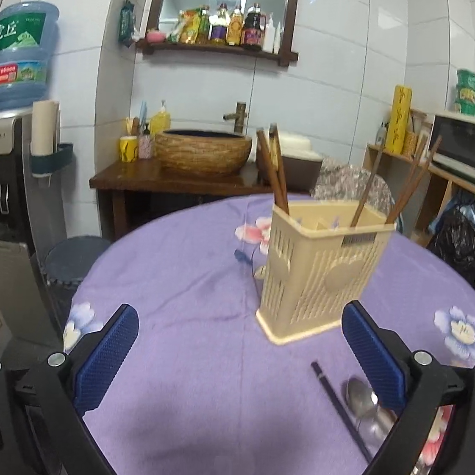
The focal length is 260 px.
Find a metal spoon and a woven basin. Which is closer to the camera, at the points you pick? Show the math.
Metal spoon: pixel (360, 396), depth ~ 20.7 cm
Woven basin: pixel (204, 153), depth ~ 83.2 cm
Compare the depths: 20.7 < 83.2
Answer: metal spoon
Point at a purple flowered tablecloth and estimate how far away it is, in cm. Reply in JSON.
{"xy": [197, 306], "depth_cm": 33.1}
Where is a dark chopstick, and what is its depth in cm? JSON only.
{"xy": [339, 406], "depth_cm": 21.0}
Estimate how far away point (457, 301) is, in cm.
37.4
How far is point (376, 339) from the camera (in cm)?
7.7
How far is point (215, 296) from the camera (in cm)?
35.2
